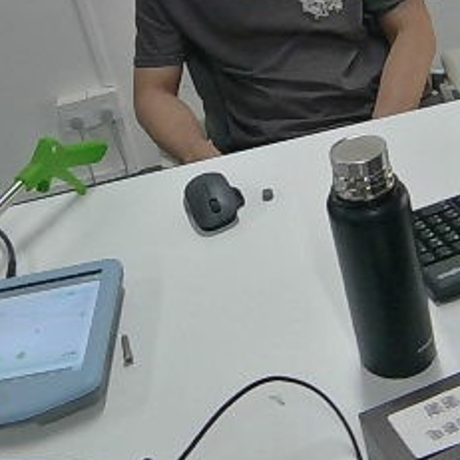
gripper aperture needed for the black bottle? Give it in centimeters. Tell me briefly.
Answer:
Looks like 6.4cm.
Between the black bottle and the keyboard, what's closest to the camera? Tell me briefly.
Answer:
I'd say the black bottle.
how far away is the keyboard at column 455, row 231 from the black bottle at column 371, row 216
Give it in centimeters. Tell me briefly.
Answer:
It comes to 25.1cm.
